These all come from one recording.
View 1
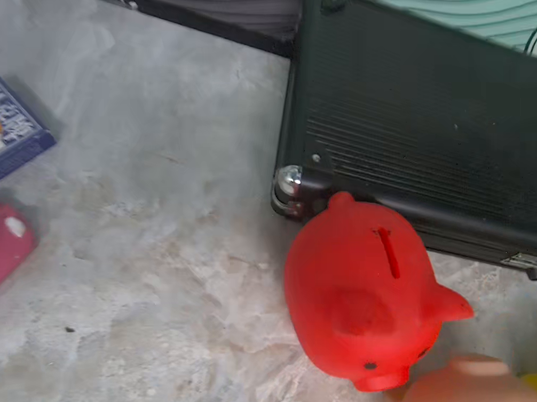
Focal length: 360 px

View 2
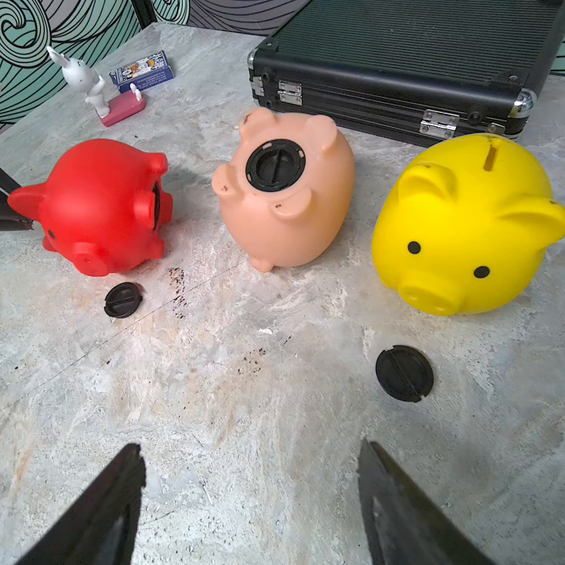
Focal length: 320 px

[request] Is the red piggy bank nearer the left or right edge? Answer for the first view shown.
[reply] right
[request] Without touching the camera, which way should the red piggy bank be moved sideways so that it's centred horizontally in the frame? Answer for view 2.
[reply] right
